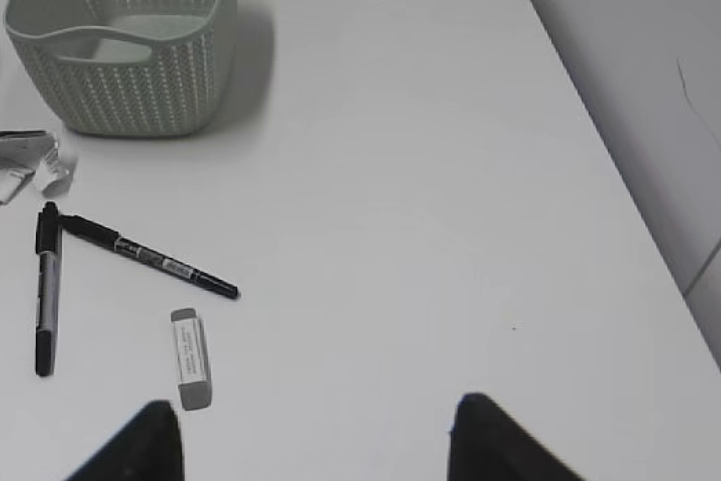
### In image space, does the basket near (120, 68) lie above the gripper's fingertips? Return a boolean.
True.

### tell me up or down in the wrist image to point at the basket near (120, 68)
Up.

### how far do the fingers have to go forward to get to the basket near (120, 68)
39.3 centimetres.

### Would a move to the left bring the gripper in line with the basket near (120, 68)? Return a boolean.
True

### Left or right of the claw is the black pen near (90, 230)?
Left.

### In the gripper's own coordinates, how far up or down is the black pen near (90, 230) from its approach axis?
Down 7.0 centimetres.

